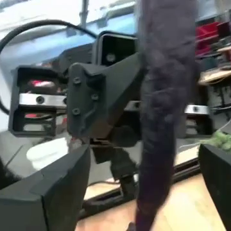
<question>In camera terms, does the TCP go up or down to point at the eggplant seen at column 165, row 96?</question>
<answer>up</answer>
<question>what sideways move puts the gripper in line with the eggplant seen at column 165, row 96 in inches?</question>
<answer>right 0.4in</answer>
